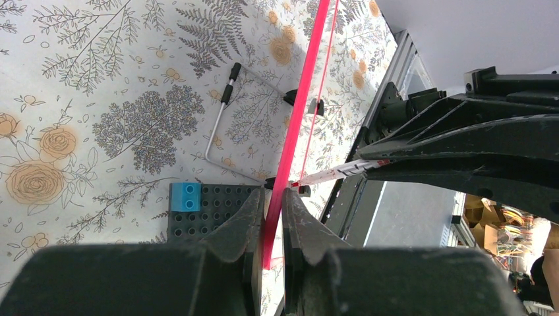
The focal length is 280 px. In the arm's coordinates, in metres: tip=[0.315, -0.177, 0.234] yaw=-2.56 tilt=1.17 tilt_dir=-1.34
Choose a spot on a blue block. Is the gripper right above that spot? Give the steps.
Blue block: at (185, 190)
Spot straight below the gripper: (152, 203)
Error right in the picture: about 0.026 m
Error up in the picture: about 0.014 m
Picture right, in the arm's axes = (cos(yaw), sin(yaw)) = (cos(-2.56), sin(-2.56)) = (-0.836, -0.549)
Picture up, in the arm's axes = (-sin(yaw), cos(yaw)) = (0.549, -0.836)
Move = error right * picture right + error up * picture up = 0.026 * (-0.836, -0.549) + 0.014 * (0.549, -0.836) = (-0.014, -0.026) m
New position = tip + move = (0.315, -0.177) + (-0.014, -0.026) = (0.301, -0.203) m
Length of the move = sqrt((-0.014)^2 + (-0.026)^2) = 0.030 m
Lined up (within 0.02 m)? 0.030 >= 0.02, so no
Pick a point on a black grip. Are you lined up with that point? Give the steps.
Black grip: at (235, 69)
Spot straight below the gripper: (152, 203)
Error right in the picture: about 0.093 m
Error up in the picture: about 0.189 m
Picture right, in the arm's axes = (cos(yaw), sin(yaw)) = (cos(-2.56), sin(-2.56)) = (-0.836, -0.549)
Picture up, in the arm's axes = (-sin(yaw), cos(yaw)) = (0.549, -0.836)
Move = error right * picture right + error up * picture up = 0.093 * (-0.836, -0.549) + 0.189 * (0.549, -0.836) = (0.026, -0.209) m
New position = tip + move = (0.315, -0.177) + (0.026, -0.209) = (0.341, -0.386) m
Length of the move = sqrt(0.026^2 + (-0.209)^2) = 0.211 m
Lined up (within 0.02 m)? 0.211 >= 0.02, so no
